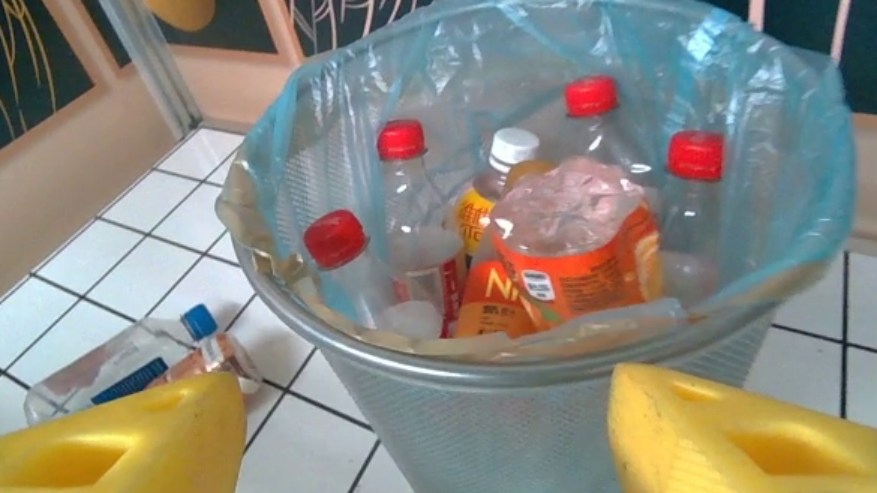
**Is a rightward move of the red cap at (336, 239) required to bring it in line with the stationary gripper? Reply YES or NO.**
YES

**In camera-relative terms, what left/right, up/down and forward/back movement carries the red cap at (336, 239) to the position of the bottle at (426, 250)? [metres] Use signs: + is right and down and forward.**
0.047, 0.013, 0.062

